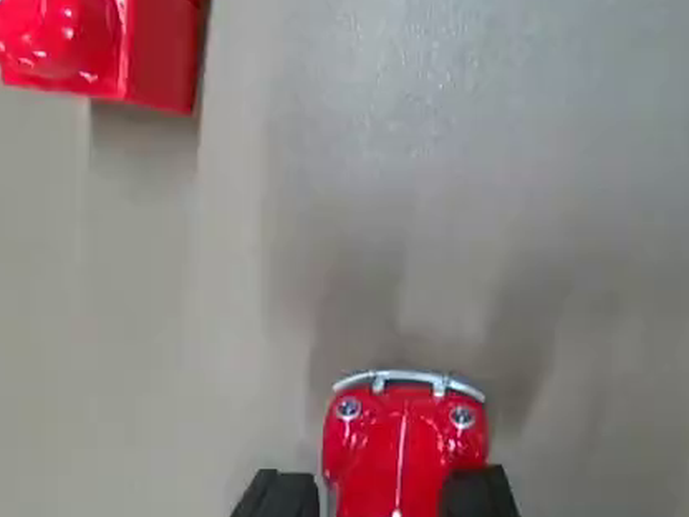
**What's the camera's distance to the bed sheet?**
I'd need a view that shows the bed sheet, and this one doesn't.

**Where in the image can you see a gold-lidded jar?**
No gold-lidded jar in view, so I can't say.

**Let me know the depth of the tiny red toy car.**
Roughly 5.6 inches from the viewpoint.

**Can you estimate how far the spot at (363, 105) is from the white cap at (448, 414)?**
I don't see a white cap.

